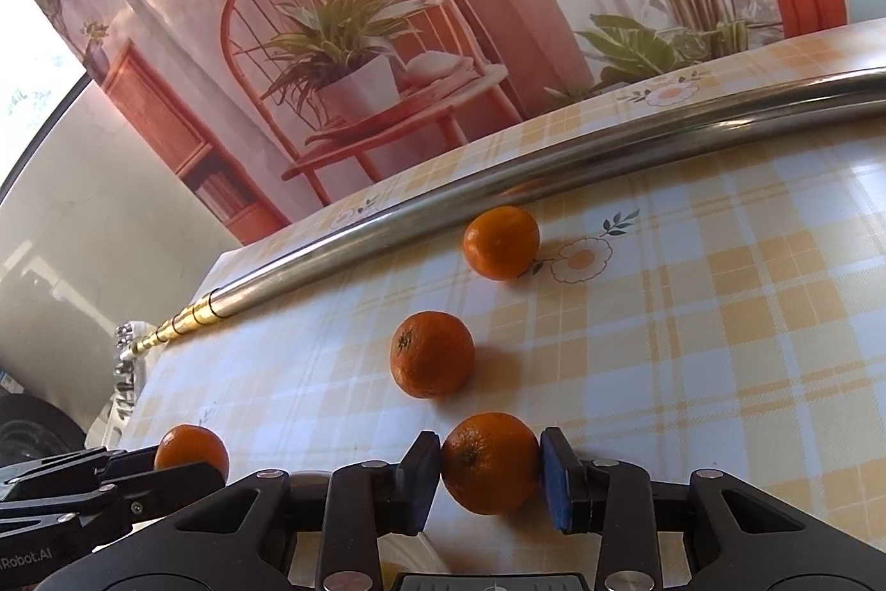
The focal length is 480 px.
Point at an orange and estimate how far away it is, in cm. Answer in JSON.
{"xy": [492, 454], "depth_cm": 12.8}
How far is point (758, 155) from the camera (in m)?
0.207
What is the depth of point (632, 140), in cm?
23.2
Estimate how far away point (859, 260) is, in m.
0.147
